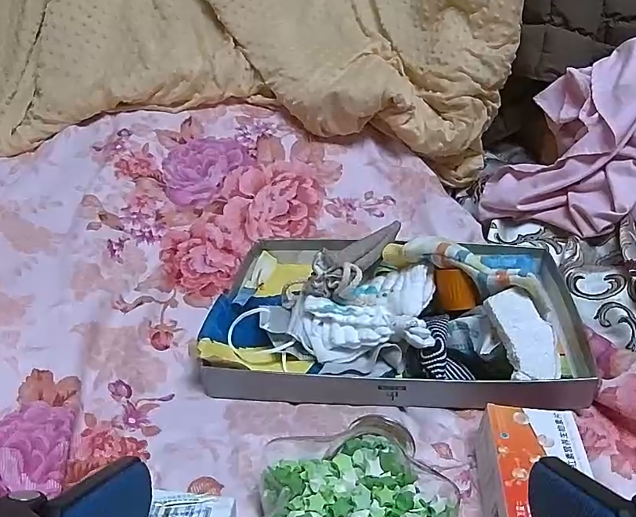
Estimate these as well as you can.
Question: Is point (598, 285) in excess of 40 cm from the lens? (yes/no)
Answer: yes

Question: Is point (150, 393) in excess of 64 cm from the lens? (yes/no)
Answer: no

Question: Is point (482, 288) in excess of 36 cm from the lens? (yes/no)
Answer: yes

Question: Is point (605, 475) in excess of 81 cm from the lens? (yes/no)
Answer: no

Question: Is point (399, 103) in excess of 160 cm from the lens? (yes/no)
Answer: no

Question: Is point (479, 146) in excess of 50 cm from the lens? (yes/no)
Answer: yes

